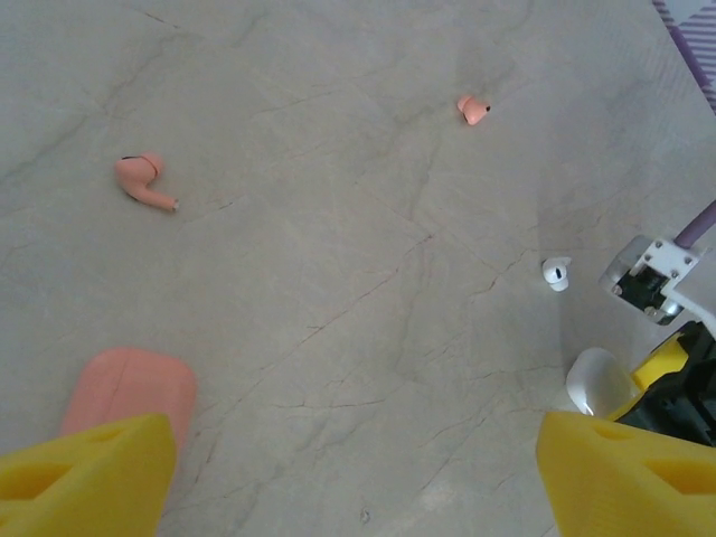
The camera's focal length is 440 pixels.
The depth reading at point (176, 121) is 228 mm.
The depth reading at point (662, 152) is 439 mm.
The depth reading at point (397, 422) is 233 mm.
